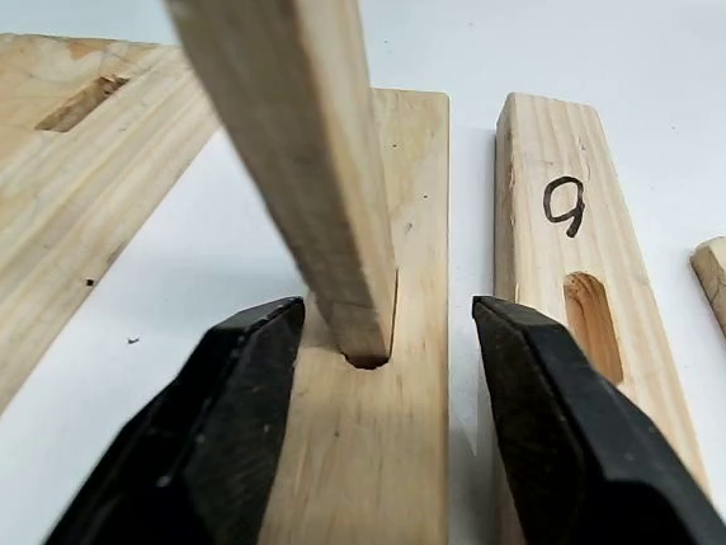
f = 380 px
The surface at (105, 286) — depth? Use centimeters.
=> It's about 12.6cm away.
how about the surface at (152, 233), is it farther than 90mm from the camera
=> yes
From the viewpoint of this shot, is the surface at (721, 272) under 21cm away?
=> yes
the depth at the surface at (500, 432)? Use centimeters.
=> 8.3cm or so.
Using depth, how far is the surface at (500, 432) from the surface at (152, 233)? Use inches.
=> Just about 5.1in.
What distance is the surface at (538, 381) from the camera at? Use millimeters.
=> Around 62mm.
